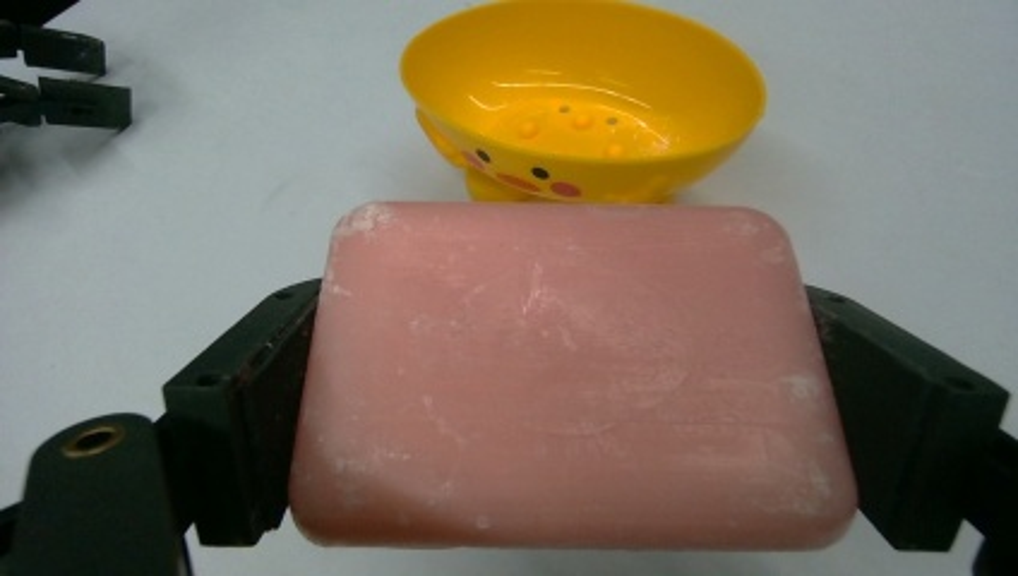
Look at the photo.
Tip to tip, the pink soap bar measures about 0.073 m.
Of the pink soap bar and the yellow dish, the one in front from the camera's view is the pink soap bar.
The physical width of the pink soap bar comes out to 0.049 m.
